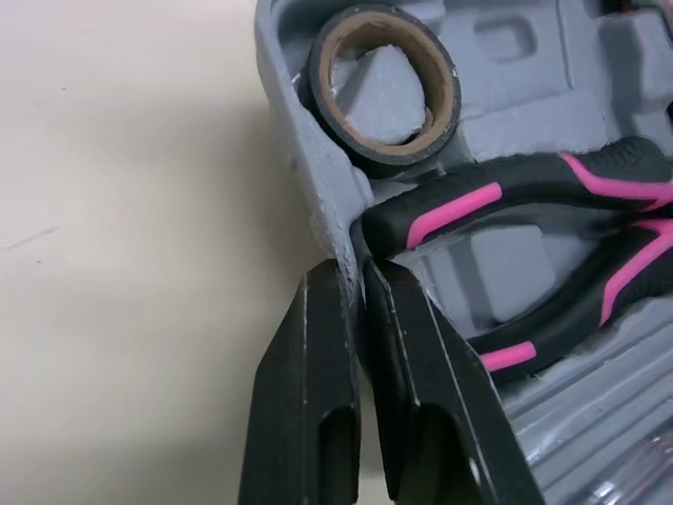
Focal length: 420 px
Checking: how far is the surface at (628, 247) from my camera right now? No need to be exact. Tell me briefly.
In camera coordinates, the surface at (628, 247) has a depth of 0.12 m.
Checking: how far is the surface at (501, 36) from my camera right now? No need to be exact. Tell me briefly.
In camera coordinates, the surface at (501, 36) has a depth of 0.13 m.
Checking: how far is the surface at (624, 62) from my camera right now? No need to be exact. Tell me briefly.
In camera coordinates, the surface at (624, 62) has a depth of 0.14 m.
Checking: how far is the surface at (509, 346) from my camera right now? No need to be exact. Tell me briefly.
In camera coordinates, the surface at (509, 346) has a depth of 0.10 m.
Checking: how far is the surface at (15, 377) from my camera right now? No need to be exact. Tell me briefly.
In camera coordinates, the surface at (15, 377) has a depth of 0.10 m.
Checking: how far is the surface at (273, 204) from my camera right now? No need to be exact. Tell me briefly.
In camera coordinates, the surface at (273, 204) has a depth of 0.11 m.
